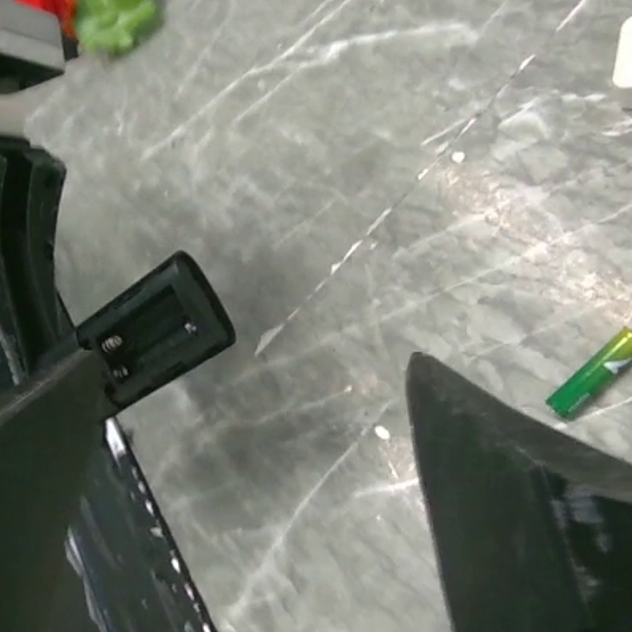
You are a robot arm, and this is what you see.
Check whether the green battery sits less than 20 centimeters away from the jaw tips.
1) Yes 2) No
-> 1)
